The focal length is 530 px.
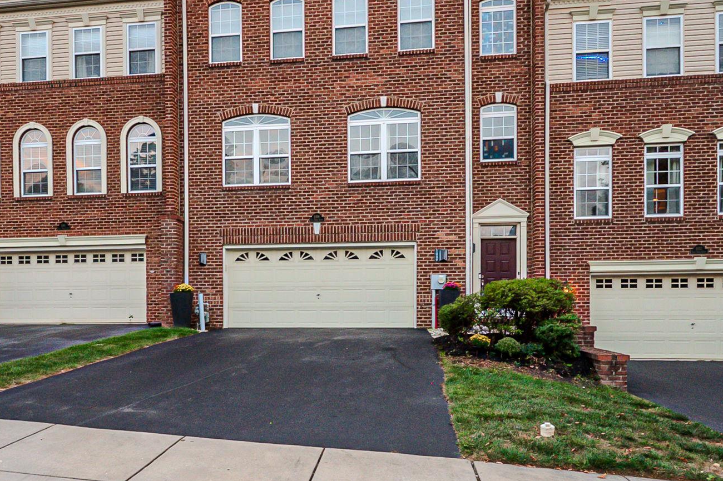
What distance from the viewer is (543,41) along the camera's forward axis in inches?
561

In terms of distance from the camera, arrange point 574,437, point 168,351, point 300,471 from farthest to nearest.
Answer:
point 168,351, point 574,437, point 300,471

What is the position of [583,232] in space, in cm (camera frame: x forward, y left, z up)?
(1456, -575, 26)

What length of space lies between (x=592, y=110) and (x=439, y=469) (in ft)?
39.0

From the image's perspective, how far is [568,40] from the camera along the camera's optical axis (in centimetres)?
1440

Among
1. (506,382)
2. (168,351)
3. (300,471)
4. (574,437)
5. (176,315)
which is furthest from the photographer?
(176,315)

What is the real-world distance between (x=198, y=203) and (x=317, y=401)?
8.86 meters

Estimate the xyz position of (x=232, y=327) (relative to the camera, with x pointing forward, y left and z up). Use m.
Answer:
(14.72, 3.63, -2.39)

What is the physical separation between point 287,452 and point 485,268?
33.0 ft

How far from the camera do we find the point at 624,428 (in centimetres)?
698

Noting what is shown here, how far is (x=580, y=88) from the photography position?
14383 mm

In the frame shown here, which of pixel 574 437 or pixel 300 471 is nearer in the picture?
pixel 300 471

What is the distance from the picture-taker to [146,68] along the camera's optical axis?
14827 mm

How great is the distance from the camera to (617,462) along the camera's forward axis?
230 inches

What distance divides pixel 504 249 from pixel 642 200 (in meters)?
3.71

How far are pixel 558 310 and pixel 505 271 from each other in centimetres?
411

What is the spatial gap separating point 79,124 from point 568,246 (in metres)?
14.2

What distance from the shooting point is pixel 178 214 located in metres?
14.7

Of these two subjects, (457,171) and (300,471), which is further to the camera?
(457,171)

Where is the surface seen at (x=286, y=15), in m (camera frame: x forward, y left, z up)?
(14.41, 2.12, 6.35)

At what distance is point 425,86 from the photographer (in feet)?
46.9

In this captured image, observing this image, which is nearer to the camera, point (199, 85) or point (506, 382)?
point (506, 382)

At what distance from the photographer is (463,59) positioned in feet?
46.5
